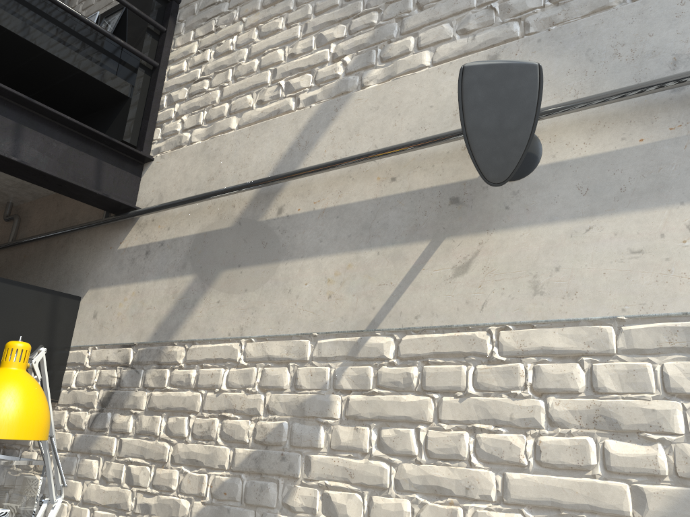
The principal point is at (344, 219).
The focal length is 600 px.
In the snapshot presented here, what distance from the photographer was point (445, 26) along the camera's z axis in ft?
5.91

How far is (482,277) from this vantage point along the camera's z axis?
1.47m

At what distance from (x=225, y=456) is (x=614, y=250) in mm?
1220

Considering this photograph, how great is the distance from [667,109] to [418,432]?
944 millimetres

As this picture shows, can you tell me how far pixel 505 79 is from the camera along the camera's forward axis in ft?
4.14

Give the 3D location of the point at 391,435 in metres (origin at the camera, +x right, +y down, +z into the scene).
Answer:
(0.11, 0.53, 1.47)

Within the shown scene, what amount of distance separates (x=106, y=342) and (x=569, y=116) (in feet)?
5.94

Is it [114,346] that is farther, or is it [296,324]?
[114,346]

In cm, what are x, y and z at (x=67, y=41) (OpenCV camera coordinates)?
(-117, -75, 250)

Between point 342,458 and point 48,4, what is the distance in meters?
2.15

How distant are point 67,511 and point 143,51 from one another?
6.04 ft

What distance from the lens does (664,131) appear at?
1328 mm

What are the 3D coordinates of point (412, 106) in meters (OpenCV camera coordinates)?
(0.20, -0.34, 1.77)

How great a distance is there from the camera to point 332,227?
180 centimetres

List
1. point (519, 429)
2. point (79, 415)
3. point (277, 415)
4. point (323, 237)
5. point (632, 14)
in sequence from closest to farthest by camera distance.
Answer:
point (519, 429) → point (632, 14) → point (277, 415) → point (323, 237) → point (79, 415)

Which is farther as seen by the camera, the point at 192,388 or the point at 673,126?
the point at 192,388

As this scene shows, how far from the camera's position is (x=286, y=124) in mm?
2075

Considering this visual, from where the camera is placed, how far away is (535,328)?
1358 mm

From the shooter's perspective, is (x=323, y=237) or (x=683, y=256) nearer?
(x=683, y=256)

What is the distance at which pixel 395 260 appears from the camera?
163cm

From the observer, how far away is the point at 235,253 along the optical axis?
2.01m

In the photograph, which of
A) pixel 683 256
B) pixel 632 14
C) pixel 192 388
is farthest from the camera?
pixel 192 388

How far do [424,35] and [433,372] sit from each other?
101 centimetres
